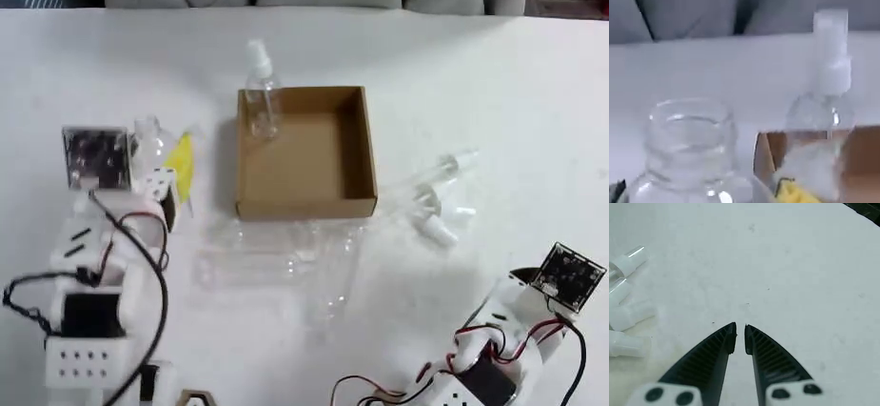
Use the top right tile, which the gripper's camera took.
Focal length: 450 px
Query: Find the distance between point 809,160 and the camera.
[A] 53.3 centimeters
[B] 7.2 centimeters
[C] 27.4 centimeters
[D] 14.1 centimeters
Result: [C]
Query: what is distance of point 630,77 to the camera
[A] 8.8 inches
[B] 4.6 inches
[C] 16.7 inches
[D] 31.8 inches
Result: [C]
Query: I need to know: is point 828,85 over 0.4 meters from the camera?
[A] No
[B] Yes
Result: [A]
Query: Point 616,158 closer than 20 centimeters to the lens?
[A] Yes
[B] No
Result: [B]
